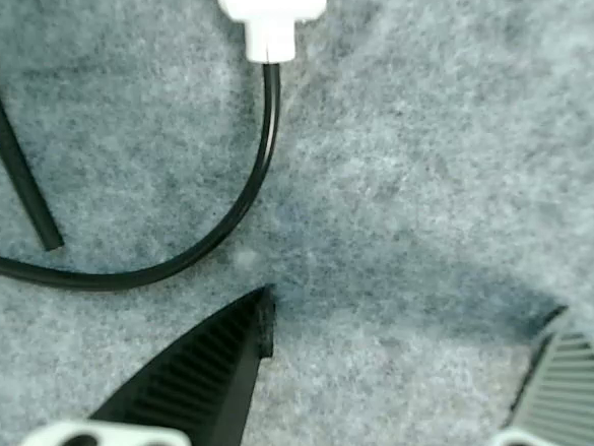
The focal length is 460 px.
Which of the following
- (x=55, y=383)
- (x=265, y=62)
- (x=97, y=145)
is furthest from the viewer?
(x=55, y=383)

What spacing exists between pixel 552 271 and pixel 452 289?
0.088ft

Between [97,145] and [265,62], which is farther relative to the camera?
[97,145]

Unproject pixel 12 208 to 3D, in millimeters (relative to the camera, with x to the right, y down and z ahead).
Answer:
(-86, -4, 138)

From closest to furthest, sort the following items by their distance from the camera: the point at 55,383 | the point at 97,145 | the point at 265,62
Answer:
1. the point at 265,62
2. the point at 97,145
3. the point at 55,383

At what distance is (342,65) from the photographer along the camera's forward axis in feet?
0.40

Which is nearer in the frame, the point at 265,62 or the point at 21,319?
the point at 265,62

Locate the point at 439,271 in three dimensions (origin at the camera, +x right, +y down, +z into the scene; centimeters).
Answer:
(4.0, 1.4, 13.0)

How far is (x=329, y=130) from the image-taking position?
0.408 ft

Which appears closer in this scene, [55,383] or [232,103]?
[232,103]

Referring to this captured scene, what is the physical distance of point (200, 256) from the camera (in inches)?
5.05

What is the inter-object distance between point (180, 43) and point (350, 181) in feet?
0.19

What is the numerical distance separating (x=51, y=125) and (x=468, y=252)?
123 millimetres

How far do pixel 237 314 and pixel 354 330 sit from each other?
39 mm

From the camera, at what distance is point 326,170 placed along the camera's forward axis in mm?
127

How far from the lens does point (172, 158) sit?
5.12 inches

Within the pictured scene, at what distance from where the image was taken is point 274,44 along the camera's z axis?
0.11 metres

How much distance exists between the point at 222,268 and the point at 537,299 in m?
0.09

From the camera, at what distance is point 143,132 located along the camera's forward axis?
129 mm

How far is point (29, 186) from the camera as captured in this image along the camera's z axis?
0.437ft

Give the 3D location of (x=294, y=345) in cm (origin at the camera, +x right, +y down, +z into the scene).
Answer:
(-0.1, 3.8, 14.0)

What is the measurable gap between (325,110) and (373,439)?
102mm

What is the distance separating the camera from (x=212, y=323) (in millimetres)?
110
